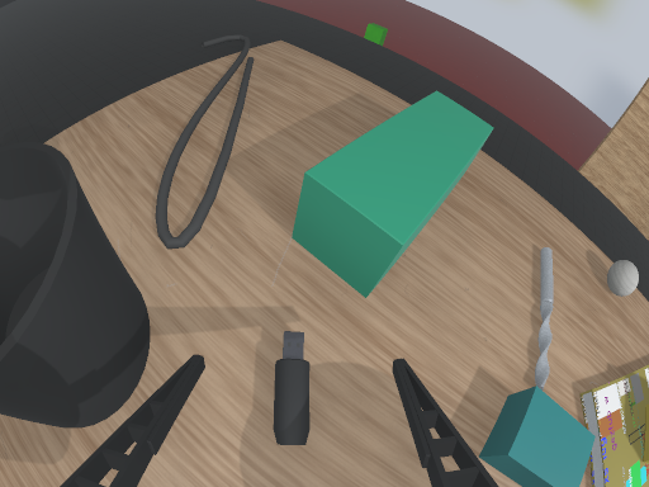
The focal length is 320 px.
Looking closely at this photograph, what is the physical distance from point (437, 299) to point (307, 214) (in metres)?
0.081

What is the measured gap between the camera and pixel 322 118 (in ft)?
0.756

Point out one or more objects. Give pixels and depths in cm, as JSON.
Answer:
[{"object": "plug", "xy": [292, 392], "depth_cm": 11.1}, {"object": "mug", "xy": [76, 303], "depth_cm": 6.4}, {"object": "block", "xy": [385, 188], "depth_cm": 13.1}, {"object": "ball", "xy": [623, 278], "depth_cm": 17.7}]

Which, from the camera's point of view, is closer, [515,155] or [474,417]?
[474,417]

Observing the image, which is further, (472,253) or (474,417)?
(472,253)

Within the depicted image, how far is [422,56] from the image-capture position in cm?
203.4

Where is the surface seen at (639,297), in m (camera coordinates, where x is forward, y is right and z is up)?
(0.203, 0.301, -0.051)

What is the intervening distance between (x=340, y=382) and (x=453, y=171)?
11.1cm

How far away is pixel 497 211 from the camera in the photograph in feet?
0.698

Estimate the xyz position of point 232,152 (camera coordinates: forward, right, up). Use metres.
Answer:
(0.192, -0.057, 0.057)

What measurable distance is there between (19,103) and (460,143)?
0.375 meters

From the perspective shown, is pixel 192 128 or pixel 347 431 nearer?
pixel 347 431

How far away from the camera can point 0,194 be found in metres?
0.079

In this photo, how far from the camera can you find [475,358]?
14.5cm

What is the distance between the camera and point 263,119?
217 millimetres

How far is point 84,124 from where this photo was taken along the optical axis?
7.28 inches

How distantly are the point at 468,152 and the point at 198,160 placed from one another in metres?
0.157

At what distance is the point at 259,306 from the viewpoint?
14.0cm
